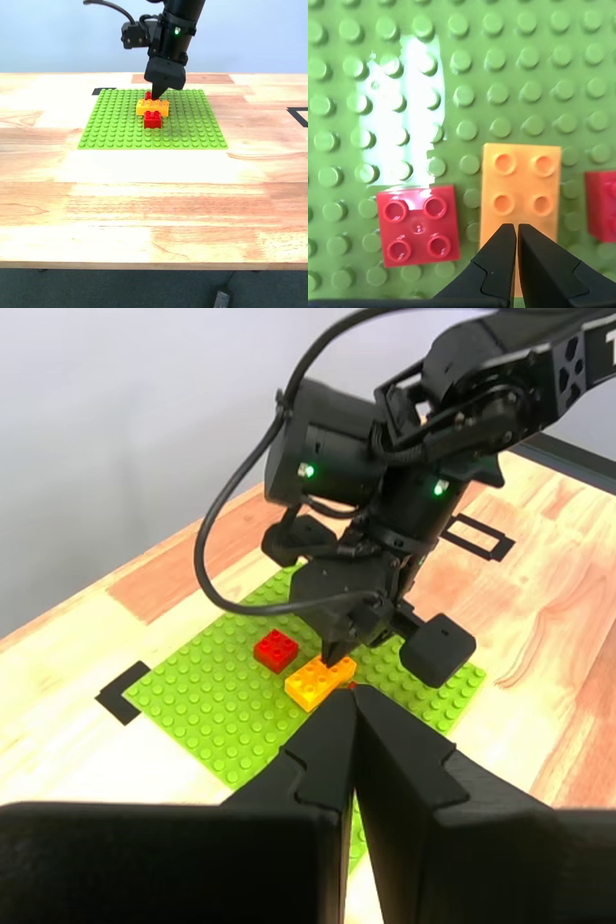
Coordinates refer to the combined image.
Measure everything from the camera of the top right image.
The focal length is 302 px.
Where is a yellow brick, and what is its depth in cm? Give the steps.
Position in the image: (521, 197)
Opposite edges: (481, 195), (559, 198)
Size in pixels = √((559 - 481)² + (198 - 195)²) = 78 px
Real size ≈ 3.3 cm
Distance = focal length · real size / size in pixels = 302 · 3.3 / 78 = 12.8 cm
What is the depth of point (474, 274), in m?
0.07
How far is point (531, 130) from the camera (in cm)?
15.0
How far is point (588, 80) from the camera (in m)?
0.15
